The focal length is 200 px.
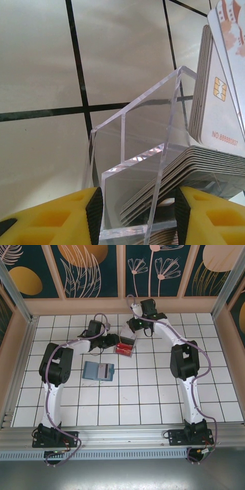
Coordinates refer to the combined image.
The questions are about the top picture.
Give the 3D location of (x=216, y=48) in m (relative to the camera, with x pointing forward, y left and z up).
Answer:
(0.086, -0.041, 0.032)

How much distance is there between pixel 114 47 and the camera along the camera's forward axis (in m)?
0.145

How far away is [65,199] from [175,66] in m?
0.155

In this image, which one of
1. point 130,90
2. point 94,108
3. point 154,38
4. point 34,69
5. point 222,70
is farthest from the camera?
point 154,38

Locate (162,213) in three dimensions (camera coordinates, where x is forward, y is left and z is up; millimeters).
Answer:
(95, -19, -43)

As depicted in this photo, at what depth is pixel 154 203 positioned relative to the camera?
0.089 metres

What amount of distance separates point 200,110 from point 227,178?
4.2 centimetres

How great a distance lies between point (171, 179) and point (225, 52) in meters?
0.061

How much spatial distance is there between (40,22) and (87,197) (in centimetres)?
9.7

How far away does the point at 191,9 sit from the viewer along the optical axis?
0.715ft

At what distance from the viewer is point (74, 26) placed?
4.99 inches

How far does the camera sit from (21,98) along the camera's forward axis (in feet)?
0.341

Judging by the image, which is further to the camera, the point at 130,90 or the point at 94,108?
the point at 130,90

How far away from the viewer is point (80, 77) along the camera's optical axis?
0.412ft

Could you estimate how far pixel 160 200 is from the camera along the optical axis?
90 millimetres

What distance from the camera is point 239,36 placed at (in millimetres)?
85

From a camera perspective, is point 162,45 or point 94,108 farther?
point 162,45

